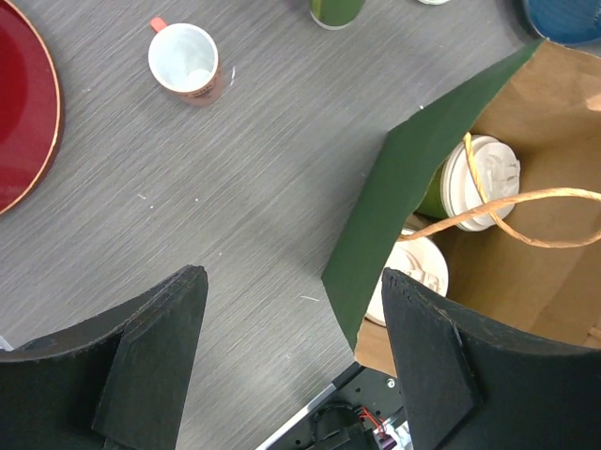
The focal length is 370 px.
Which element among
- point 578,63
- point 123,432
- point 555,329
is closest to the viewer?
point 123,432

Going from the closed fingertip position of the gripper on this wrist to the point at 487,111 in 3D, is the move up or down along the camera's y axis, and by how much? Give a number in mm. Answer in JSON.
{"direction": "up", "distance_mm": 112}

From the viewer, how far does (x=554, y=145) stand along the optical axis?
0.311 m

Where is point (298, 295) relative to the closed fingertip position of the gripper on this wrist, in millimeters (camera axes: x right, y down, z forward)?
(-1, 68, 316)

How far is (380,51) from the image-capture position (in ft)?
1.516

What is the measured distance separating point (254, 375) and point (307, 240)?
184 millimetres

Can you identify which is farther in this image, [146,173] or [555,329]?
[146,173]

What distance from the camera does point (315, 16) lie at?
441 millimetres

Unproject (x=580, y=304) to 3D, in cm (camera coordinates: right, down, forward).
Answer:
(17.7, 4.9, 23.1)

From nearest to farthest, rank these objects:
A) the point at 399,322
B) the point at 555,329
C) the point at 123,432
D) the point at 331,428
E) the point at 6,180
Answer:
1. the point at 123,432
2. the point at 399,322
3. the point at 555,329
4. the point at 331,428
5. the point at 6,180

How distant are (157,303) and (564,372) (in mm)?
91

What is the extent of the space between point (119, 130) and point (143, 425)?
17.22 inches

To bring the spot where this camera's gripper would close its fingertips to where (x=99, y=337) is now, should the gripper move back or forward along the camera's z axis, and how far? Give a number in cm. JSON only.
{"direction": "back", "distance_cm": 7.5}

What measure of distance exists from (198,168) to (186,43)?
13.9 cm

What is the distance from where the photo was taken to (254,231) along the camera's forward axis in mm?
460

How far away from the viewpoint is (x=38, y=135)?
0.440 m

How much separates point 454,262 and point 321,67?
0.285 meters

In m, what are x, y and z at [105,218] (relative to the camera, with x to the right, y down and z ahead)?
(-0.241, -0.010, 0.451)

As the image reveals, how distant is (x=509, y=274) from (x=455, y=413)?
0.886 ft

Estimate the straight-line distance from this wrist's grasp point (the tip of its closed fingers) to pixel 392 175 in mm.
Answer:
204

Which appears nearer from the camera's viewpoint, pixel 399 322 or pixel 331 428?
pixel 399 322

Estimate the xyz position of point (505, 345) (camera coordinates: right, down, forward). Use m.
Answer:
(0.038, 0.022, 0.068)

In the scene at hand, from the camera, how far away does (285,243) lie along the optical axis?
0.463 meters

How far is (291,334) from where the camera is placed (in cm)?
46.7

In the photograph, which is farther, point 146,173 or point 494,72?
point 146,173

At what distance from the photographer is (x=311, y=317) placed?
467 millimetres

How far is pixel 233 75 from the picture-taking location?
17.86 inches
